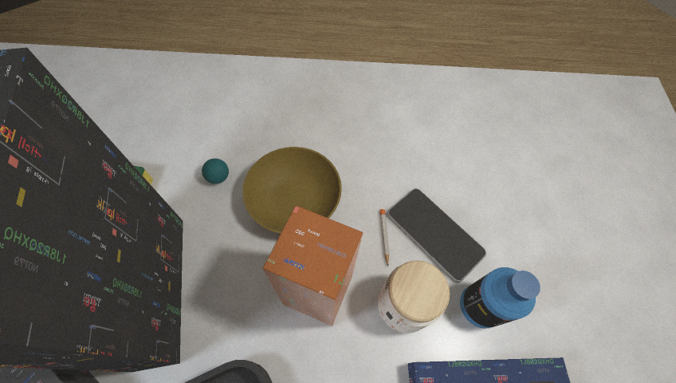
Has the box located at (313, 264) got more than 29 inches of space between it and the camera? No.
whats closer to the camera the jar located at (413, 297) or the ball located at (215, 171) jar
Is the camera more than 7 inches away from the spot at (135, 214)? Yes.
